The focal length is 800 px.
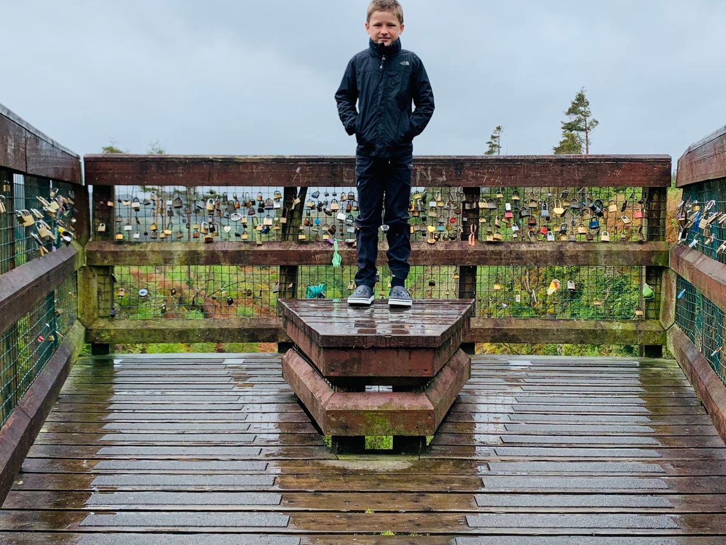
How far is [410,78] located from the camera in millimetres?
4015

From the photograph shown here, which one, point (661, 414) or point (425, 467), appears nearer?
point (425, 467)

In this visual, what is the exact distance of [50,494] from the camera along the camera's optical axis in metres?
2.95

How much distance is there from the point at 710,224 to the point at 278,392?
7.70 ft

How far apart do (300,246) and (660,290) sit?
90.7 inches

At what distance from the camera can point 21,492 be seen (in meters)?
2.95

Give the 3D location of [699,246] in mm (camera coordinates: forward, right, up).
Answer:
(4275, 1805, 140)

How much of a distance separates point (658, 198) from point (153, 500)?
12.0ft

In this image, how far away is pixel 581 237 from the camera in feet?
17.1

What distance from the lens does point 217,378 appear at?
4.54 meters

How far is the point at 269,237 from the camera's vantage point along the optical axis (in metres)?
5.21

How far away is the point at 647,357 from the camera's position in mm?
5109

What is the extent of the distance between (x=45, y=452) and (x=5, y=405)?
0.27 metres

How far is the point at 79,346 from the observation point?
496 cm

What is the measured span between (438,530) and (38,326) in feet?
7.44

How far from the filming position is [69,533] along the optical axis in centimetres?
264

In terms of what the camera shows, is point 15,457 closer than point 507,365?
Yes

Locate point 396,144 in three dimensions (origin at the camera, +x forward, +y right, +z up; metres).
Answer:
(4.01, 0.17, 0.65)

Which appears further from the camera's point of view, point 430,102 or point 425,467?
point 430,102

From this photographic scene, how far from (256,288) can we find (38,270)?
4.17 metres

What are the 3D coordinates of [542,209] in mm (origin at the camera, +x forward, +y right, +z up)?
(5176, 1171, 413)

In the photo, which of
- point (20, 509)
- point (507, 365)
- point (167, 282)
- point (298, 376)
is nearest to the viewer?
point (20, 509)

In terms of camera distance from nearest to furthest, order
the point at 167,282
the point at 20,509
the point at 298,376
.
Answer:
1. the point at 20,509
2. the point at 298,376
3. the point at 167,282
